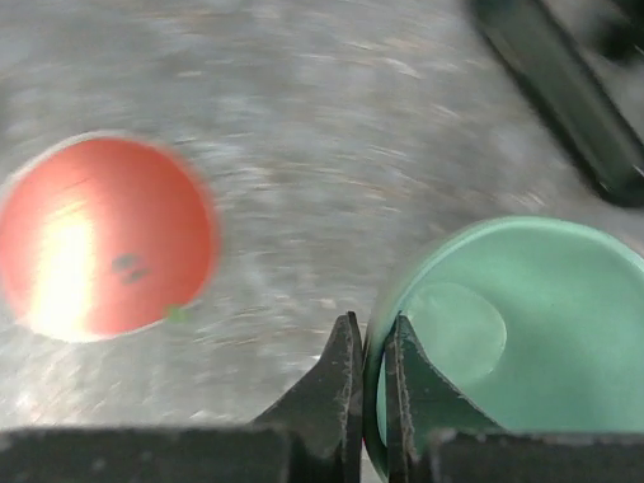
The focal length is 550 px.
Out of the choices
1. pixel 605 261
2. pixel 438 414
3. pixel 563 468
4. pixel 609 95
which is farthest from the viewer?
pixel 609 95

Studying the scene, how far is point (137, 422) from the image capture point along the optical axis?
23.3 cm

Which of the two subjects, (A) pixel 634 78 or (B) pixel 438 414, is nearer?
(B) pixel 438 414

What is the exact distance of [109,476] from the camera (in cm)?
3.4

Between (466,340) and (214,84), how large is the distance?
5.61 inches

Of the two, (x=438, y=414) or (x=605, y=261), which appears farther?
(x=605, y=261)

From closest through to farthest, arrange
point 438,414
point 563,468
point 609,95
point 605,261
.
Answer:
point 563,468 < point 438,414 < point 605,261 < point 609,95

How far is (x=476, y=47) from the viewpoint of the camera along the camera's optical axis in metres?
0.24

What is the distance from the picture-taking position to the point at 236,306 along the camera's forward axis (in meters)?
0.23

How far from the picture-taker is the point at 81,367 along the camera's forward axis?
230mm

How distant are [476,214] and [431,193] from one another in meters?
0.02

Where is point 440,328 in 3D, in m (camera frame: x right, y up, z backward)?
(0.038, -0.028, -0.172)

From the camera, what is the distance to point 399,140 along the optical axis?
23.7cm

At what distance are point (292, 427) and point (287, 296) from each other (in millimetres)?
160

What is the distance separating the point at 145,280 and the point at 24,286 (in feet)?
0.15

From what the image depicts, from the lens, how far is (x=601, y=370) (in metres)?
0.14

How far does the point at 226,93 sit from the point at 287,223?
0.189 ft

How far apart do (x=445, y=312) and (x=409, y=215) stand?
0.07 metres

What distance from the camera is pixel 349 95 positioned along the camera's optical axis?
9.23 inches

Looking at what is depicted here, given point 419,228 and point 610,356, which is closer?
point 610,356

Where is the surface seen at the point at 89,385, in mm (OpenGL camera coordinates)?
(-93, -59, -231)

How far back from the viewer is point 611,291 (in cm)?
13.8

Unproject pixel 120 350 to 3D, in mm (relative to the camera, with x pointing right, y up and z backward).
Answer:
(-81, -44, -231)
